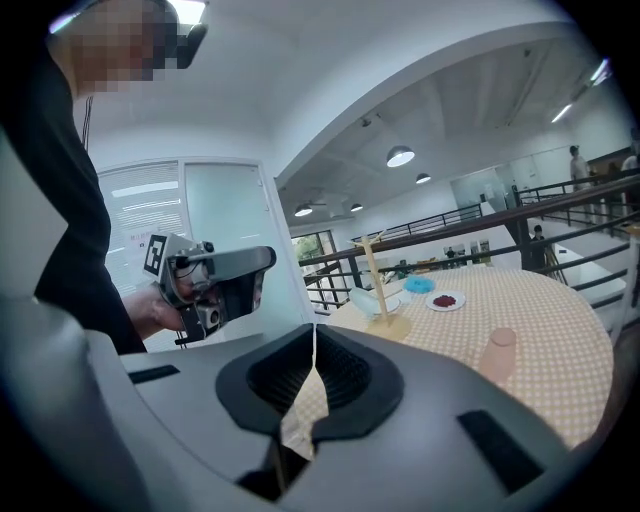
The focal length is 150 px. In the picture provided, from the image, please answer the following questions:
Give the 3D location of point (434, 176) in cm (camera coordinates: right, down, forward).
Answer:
(474.3, -305.7, 486.4)

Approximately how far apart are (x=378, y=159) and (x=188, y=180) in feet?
17.489

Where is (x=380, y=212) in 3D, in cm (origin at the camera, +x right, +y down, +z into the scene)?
(302.9, -189.3, 684.7)

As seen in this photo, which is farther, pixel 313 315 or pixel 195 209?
pixel 313 315

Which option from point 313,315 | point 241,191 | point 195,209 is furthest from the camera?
point 313,315

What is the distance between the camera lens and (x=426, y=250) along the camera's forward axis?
5.743m

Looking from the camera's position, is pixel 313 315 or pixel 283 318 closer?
pixel 283 318

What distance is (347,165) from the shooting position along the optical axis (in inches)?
178.90

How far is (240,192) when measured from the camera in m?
1.557

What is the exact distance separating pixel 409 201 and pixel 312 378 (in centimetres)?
725.7

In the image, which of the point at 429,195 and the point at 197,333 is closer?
the point at 197,333

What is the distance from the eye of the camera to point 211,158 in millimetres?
1311

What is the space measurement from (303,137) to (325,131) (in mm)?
293

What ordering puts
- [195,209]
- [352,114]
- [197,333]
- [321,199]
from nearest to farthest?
[197,333] → [352,114] → [195,209] → [321,199]

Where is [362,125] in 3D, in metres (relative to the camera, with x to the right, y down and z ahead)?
(0.786, -2.205, 2.132)

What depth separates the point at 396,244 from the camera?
1.085 m

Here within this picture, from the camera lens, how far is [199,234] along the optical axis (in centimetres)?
121.9

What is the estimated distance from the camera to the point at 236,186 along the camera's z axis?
153.2cm

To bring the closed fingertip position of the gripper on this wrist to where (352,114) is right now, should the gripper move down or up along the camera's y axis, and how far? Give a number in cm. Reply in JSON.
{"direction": "up", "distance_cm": 128.0}

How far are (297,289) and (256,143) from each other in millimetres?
2030

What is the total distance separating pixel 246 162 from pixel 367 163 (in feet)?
14.625

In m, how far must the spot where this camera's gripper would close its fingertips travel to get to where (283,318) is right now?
1.763

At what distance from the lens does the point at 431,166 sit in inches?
180.63

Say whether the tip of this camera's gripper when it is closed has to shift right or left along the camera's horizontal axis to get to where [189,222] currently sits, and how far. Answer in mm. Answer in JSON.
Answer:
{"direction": "left", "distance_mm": 1194}

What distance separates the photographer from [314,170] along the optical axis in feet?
14.633

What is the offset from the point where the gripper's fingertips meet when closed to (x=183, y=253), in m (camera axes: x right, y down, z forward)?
(-0.163, -0.051, 0.049)

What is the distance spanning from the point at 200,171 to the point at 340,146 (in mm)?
3567
